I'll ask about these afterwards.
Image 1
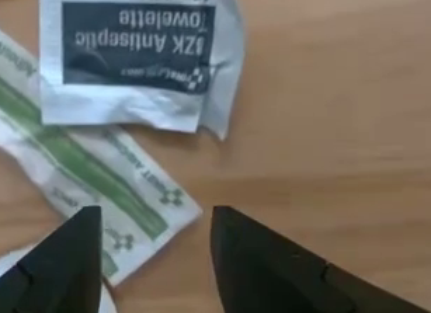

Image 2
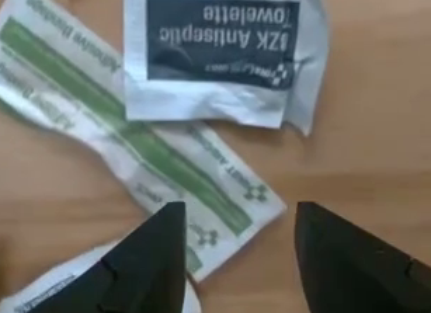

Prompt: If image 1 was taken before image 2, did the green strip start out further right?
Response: No.

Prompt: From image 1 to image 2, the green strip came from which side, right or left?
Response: Left.

